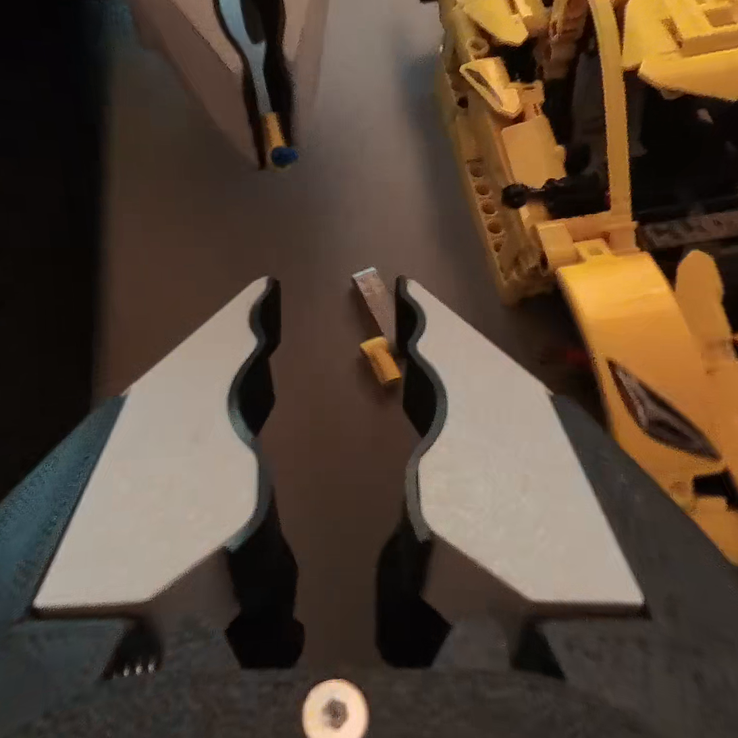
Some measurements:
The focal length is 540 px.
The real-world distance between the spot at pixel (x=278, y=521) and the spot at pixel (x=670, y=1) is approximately 17.7cm.
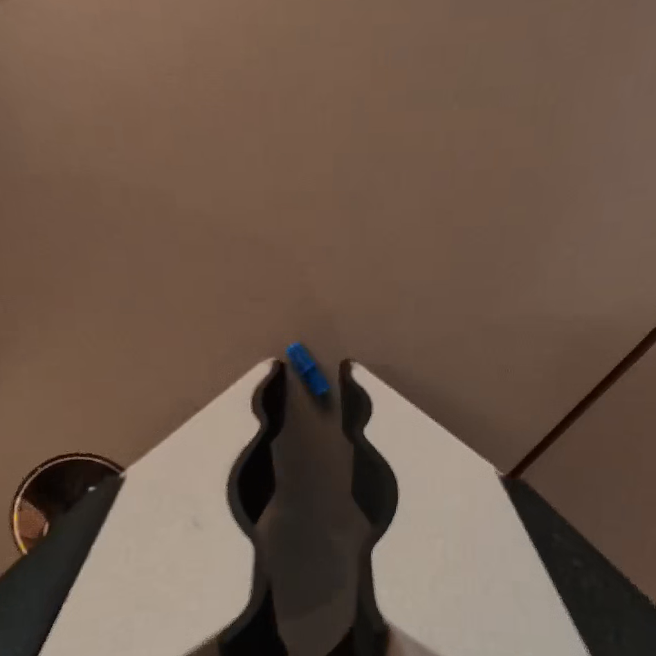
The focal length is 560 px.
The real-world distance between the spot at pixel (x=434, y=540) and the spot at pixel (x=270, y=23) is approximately 14.5cm.
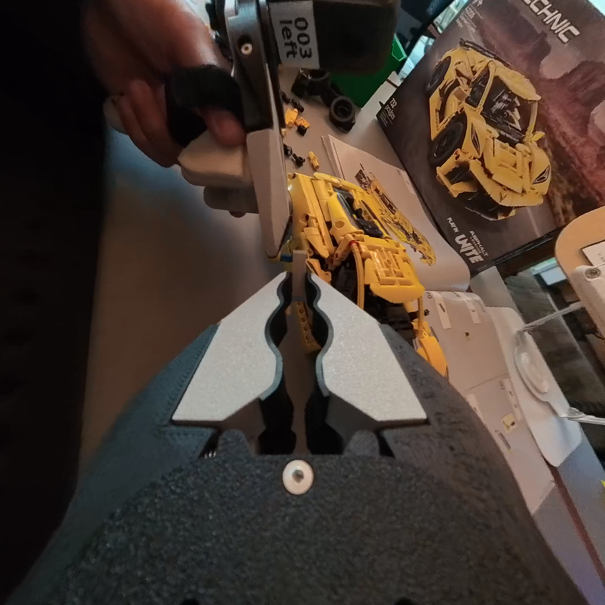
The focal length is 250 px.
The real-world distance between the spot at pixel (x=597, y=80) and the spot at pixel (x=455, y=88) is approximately 17.5cm.
